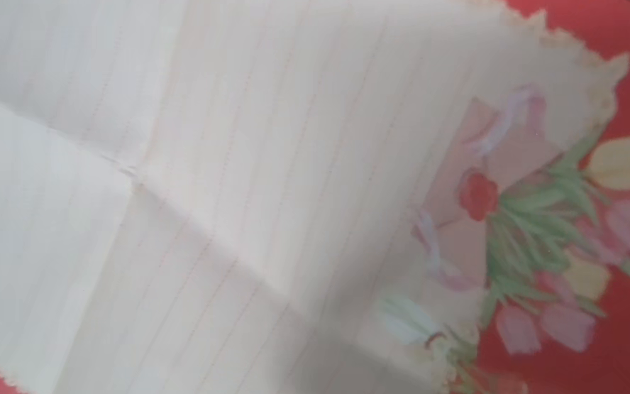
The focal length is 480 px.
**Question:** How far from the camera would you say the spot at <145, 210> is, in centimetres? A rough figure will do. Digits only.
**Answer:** 14

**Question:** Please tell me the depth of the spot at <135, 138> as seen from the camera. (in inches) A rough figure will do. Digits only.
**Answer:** 5

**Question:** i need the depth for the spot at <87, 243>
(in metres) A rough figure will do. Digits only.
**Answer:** 0.15

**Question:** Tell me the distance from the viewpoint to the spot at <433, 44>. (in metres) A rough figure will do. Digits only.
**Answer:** 0.09

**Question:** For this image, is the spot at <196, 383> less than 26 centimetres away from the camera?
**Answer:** Yes.

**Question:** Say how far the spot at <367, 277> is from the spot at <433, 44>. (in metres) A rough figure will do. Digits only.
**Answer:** 0.05

